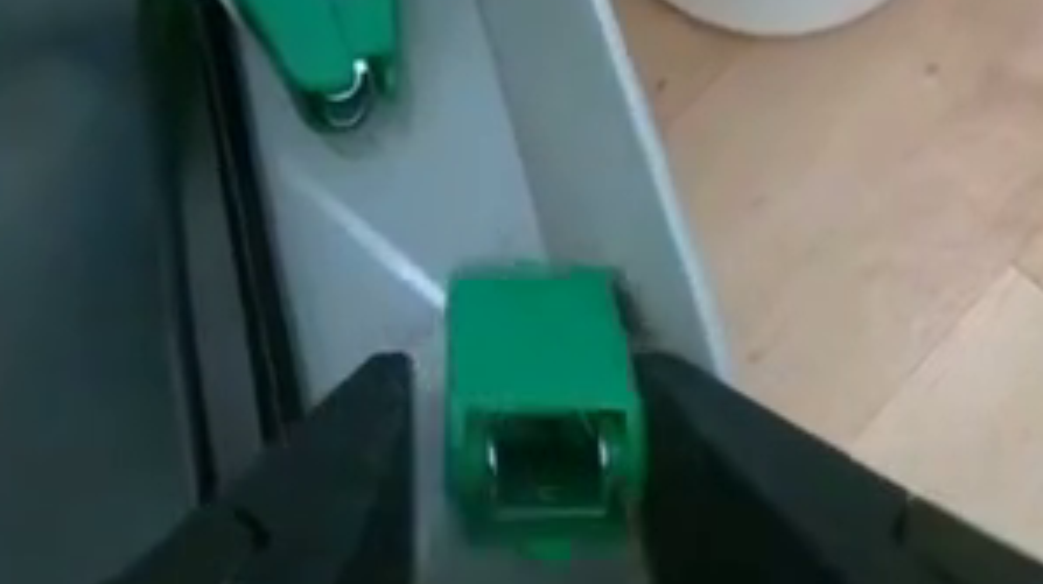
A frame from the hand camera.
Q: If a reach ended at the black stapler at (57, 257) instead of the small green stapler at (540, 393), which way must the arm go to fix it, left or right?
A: Right
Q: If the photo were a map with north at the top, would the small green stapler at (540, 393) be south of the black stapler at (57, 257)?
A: Yes
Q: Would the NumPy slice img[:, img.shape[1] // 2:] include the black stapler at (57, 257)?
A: No
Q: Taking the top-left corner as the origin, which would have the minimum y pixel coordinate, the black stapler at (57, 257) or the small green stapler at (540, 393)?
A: The black stapler
